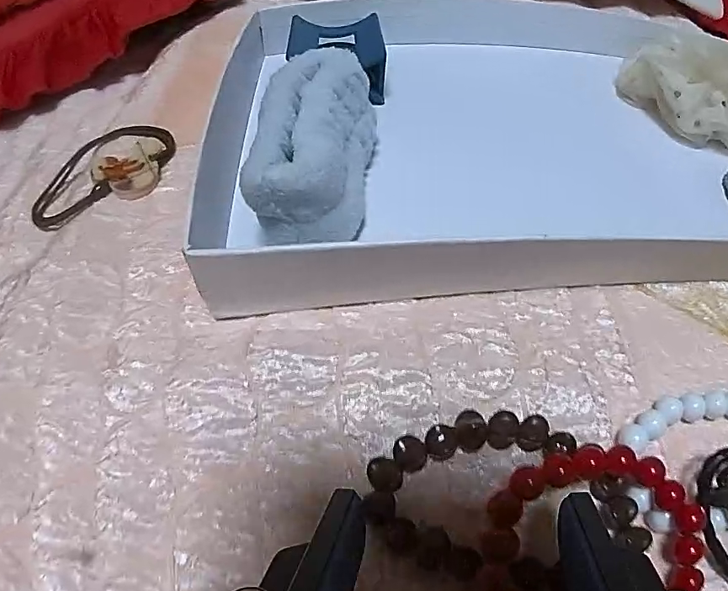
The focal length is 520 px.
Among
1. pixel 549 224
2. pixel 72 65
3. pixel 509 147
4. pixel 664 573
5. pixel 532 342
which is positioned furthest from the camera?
pixel 72 65

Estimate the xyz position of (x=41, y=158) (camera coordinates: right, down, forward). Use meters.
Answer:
(-0.192, -0.088, 0.257)

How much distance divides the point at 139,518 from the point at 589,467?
0.130 meters

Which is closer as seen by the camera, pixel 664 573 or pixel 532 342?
pixel 664 573

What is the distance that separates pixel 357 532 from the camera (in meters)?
0.106

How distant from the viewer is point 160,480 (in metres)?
0.140

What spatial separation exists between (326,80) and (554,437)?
14.7cm

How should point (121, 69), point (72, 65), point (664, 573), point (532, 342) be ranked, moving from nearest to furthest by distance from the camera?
point (664, 573)
point (532, 342)
point (72, 65)
point (121, 69)

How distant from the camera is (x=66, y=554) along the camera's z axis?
12.6 centimetres

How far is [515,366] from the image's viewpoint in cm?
15.7

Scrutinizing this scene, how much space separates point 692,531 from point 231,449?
0.135m

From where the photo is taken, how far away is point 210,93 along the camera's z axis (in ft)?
0.872

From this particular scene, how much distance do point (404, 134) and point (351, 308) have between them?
10.2 cm

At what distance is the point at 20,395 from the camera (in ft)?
0.527

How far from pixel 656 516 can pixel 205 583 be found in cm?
12.9

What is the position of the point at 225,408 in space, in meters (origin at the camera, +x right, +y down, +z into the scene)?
(-0.043, 0.033, 0.154)

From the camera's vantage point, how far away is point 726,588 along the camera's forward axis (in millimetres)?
106

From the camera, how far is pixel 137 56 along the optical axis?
0.308 m

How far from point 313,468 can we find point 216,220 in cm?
9.8

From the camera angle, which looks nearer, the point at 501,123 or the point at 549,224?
the point at 549,224

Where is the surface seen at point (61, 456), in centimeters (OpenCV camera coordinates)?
(-10.3, 4.7, 14.6)

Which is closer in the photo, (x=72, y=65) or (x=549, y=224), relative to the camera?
(x=549, y=224)

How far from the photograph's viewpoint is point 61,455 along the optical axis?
146 millimetres
